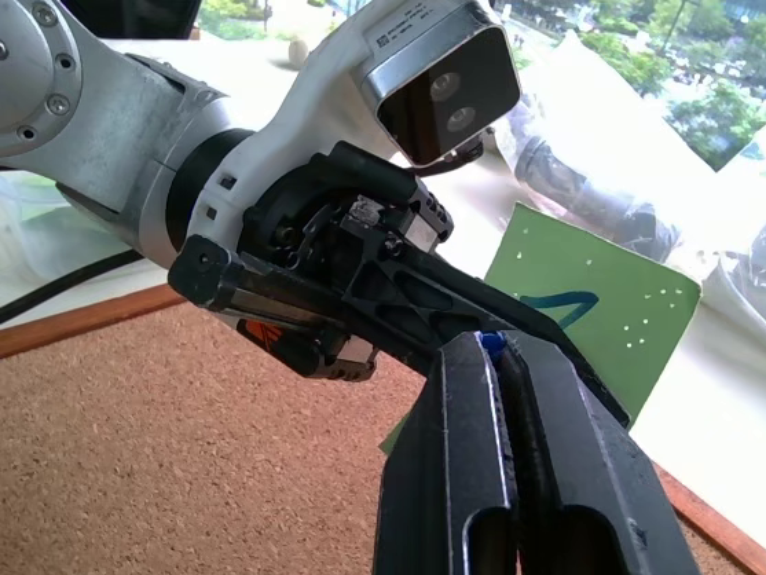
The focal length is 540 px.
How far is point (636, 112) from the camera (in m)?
0.443
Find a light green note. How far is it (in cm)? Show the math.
Location: (593, 310)
Endpoints: (493, 260), (670, 356)
Span in the image = √((670 - 493)² + (356 - 260)²) = 201 px
Real span ≈ 5.4 cm
Depth = focal length · real span / span in the image = 540 · 5.4 / 201 = 14.5 cm
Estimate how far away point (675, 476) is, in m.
0.301
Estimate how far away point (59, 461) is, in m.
0.217
